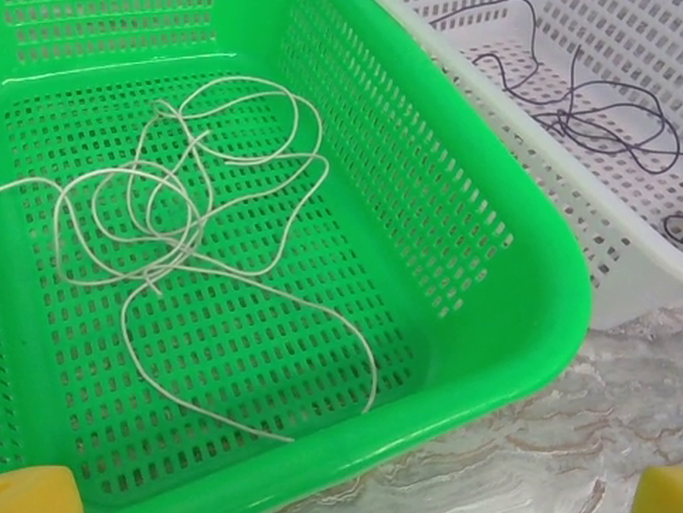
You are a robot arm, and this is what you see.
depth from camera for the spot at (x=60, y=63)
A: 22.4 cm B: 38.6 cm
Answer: B
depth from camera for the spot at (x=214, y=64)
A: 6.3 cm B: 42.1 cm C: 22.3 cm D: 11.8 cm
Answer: B
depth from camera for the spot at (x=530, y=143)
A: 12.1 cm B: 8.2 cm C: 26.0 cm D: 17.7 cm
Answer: C
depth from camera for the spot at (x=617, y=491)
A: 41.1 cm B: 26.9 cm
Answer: B
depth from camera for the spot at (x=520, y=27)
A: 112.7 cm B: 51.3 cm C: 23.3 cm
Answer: B
